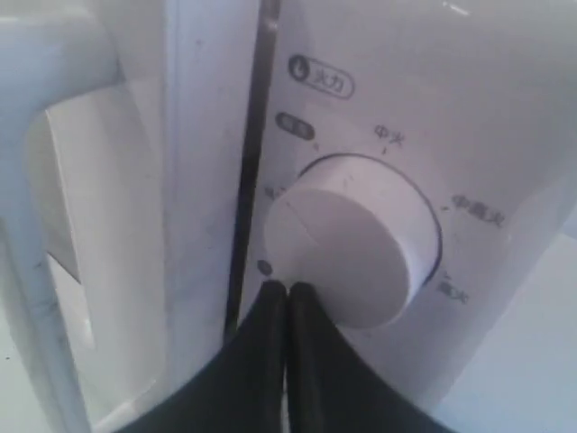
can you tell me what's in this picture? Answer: it's a close-up of a white appliance's control panel, with a round dial surrounded by chinese labels and a dark gripper tip in front of it.
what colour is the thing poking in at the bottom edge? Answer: it's black.
Between the round knob at <352, 257> and the point at <286, 356>, what's the distance? Use cm. Answer: 2.7cm
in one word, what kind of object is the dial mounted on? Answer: appliance
